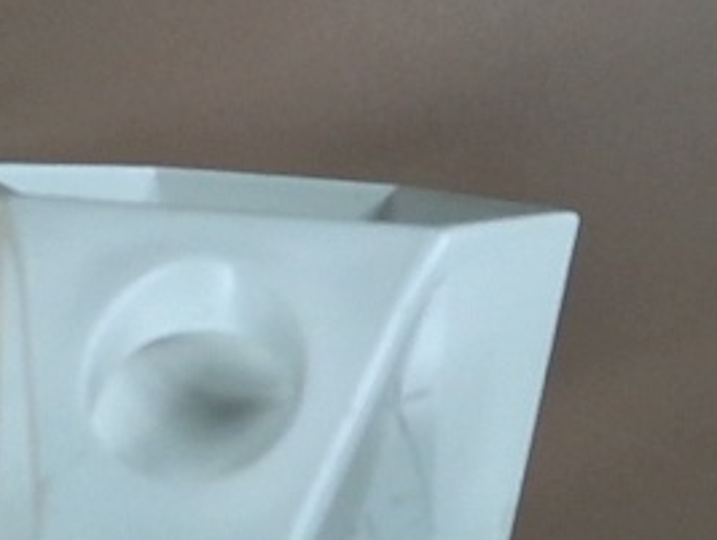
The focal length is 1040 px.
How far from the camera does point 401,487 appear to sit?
4.67 inches

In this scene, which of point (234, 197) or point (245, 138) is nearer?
point (234, 197)

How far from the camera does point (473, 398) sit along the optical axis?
0.125 metres

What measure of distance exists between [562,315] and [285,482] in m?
0.331

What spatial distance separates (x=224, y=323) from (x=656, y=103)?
35.4cm

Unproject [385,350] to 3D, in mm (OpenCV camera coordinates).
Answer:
(3, 8, 111)

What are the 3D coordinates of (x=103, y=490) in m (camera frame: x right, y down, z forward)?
(-0.027, 0.023, 0.108)

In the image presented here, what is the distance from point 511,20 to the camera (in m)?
0.409

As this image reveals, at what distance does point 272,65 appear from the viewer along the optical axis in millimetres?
385

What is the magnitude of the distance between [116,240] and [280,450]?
28 mm

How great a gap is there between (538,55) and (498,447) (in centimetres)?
30.6

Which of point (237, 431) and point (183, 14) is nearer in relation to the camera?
point (237, 431)

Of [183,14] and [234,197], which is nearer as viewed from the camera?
[234,197]

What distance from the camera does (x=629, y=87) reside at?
16.75 inches

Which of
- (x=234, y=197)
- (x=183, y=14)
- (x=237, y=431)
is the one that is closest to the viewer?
(x=237, y=431)

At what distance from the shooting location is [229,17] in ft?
1.244

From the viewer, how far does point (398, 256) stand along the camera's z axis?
111mm

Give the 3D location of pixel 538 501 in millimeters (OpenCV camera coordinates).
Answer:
(72, 94, 430)

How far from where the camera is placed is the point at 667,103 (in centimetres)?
43.1

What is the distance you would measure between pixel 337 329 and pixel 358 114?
0.293 metres

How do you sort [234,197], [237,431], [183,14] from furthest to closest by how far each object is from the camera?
[183,14]
[234,197]
[237,431]

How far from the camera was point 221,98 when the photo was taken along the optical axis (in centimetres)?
38.1
